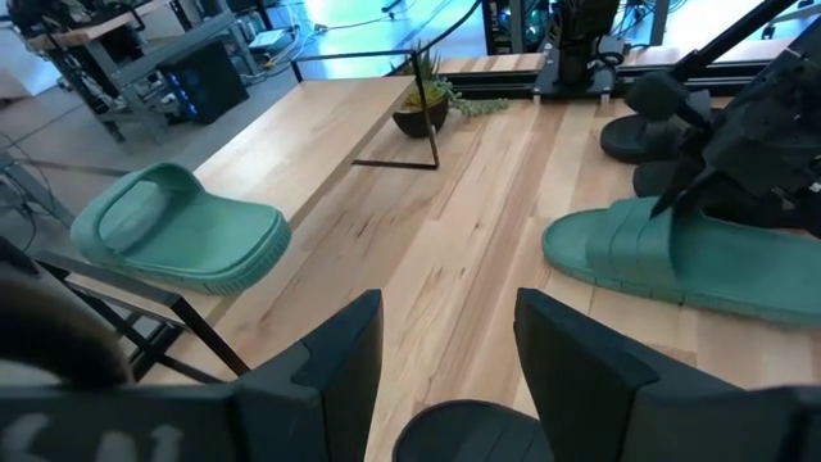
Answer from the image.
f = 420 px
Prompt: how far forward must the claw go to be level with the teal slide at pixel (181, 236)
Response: 230 mm

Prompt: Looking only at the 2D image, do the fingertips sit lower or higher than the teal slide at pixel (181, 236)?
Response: lower

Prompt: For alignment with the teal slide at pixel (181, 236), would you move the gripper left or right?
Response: left

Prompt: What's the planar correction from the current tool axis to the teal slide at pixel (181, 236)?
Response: left 207 mm and down 65 mm

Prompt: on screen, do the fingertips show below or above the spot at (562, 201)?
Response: below

